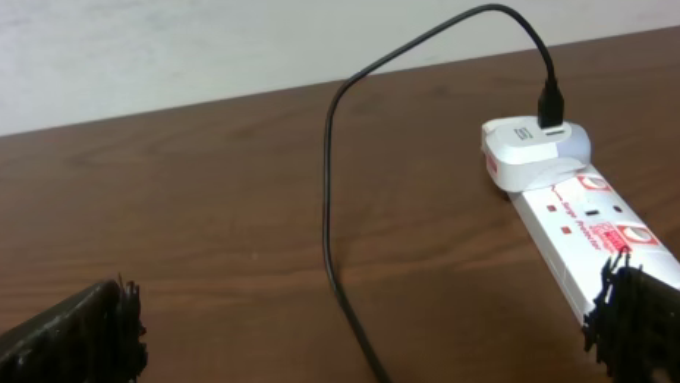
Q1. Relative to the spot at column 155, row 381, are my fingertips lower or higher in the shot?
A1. higher

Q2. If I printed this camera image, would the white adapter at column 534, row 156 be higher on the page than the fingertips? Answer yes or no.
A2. yes

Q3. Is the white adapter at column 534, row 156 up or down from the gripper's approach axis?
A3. down

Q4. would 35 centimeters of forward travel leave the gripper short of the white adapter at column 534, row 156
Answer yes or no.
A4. no

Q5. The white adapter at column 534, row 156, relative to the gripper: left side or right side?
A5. right

